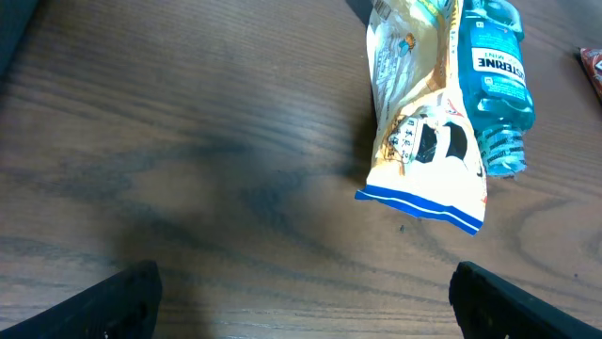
How far ahead of the fingertips is the chip bag at (425, 180), measured along the gripper's pointing direction in cm? Format: JSON
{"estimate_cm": 8.5}

State the lateral offset of the chip bag at (425, 180) with respect to the gripper tips. (in cm) Format: JSON Use signs: + is right.
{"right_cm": 7.1}

